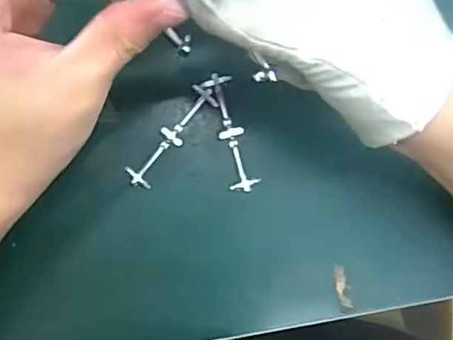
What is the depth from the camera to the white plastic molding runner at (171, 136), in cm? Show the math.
Edge pixels: (210, 89), (131, 184)
Actual size across the line of sight ≈ 7.5 cm
Size in pixels = √((210 − 131)² + (184 − 89)²) = 124 px
Focal length ≈ 540 px
Depth = focal length × actual size ÷ size in pixels = 540 × 7.5 ÷ 124 = 32.7 cm
